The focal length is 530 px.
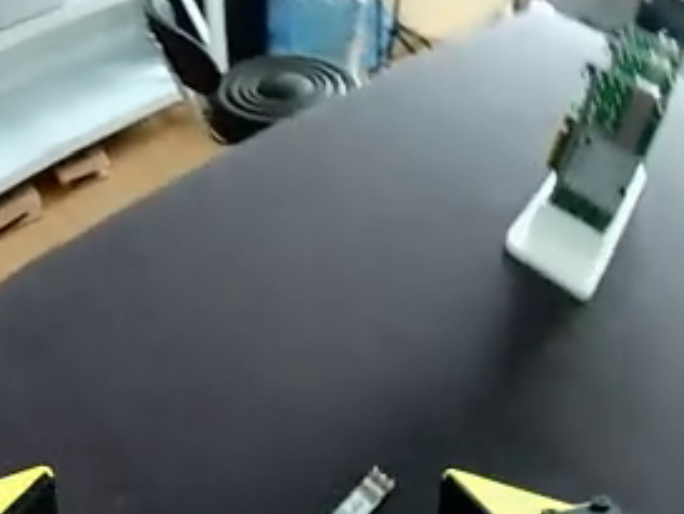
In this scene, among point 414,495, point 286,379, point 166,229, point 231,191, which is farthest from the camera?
point 231,191

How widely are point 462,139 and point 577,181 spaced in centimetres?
15.6

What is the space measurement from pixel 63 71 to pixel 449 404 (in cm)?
192.3

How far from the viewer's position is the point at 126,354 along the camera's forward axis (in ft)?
0.949

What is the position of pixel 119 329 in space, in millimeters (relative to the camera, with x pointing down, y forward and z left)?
(44, 300, 136)

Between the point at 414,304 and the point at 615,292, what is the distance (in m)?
0.171

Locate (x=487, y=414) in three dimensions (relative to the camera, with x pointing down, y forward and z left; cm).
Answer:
(9.0, 29.1, -8.7)

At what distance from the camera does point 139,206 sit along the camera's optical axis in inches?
14.87

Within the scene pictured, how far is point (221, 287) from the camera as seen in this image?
33.3cm

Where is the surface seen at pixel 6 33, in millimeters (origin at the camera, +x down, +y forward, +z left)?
(-580, 1035, 806)

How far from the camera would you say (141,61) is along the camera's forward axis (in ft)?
5.768

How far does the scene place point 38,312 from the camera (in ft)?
0.986

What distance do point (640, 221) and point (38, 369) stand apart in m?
0.500

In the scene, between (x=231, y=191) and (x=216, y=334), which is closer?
(x=216, y=334)

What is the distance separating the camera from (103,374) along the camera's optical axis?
0.909 feet

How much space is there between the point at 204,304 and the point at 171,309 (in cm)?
2.1

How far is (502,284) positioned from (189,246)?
0.222m

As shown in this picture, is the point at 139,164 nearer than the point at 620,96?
No

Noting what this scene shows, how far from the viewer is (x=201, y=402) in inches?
10.84

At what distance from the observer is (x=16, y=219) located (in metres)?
1.345

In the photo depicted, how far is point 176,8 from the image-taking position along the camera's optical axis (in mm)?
1639

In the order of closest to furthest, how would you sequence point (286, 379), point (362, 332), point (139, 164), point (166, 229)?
point (286, 379) < point (362, 332) < point (166, 229) < point (139, 164)

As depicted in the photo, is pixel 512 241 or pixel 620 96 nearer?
pixel 620 96
